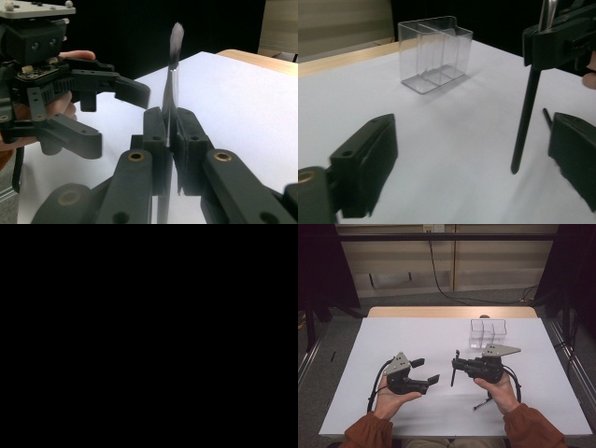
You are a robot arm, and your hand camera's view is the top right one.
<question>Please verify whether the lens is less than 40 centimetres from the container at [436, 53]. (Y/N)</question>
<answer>Y.</answer>
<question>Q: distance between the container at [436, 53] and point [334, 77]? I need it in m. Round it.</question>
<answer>0.18 metres.</answer>
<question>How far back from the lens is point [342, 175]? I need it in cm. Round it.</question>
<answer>7 centimetres.</answer>
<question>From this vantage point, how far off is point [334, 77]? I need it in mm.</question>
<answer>352 millimetres.</answer>
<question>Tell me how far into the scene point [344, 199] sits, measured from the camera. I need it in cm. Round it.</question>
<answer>7 centimetres.</answer>
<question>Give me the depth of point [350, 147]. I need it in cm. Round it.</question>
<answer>7 centimetres.</answer>
